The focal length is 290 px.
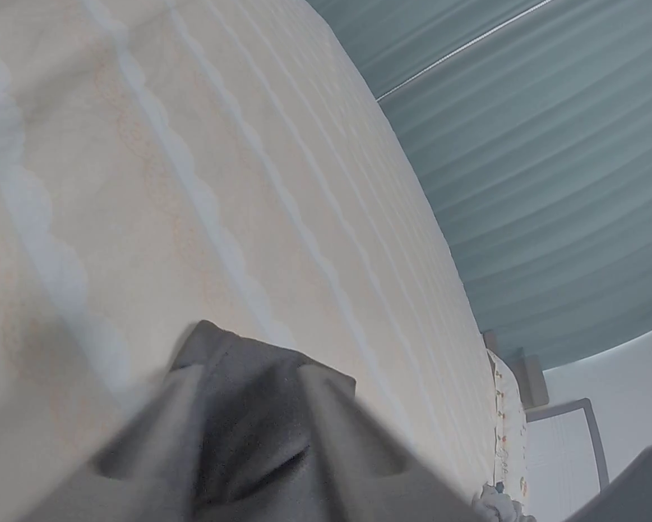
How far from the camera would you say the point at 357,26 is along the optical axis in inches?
44.00

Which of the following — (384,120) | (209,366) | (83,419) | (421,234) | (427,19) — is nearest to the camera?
(83,419)

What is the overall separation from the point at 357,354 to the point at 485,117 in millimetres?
1333

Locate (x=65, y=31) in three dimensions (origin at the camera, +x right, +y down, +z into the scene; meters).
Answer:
(-0.123, -0.115, 0.079)

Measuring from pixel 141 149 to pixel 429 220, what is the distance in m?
0.870

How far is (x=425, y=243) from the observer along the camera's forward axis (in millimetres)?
671

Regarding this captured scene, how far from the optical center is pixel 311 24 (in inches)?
25.48

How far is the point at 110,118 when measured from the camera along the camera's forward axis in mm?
99

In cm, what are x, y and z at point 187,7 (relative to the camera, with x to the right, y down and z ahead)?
(-10.9, -22.2, 17.8)

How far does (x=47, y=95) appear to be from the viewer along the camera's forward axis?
7.2 cm

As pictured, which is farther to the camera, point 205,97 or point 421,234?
point 421,234

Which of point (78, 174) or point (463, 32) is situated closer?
point (78, 174)

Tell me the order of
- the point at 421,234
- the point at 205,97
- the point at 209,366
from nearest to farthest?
the point at 209,366 → the point at 205,97 → the point at 421,234

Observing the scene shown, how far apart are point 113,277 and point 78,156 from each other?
0.052 meters

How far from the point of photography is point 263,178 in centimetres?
19.4

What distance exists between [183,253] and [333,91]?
478mm

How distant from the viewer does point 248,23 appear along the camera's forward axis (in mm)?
278

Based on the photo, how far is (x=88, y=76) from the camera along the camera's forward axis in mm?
90

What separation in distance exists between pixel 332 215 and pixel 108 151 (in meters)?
0.202

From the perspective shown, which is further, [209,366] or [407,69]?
[407,69]

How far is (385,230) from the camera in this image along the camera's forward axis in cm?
41.2

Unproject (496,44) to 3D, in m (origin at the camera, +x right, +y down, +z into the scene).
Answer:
(0.782, -0.864, 0.996)

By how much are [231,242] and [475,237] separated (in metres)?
1.475
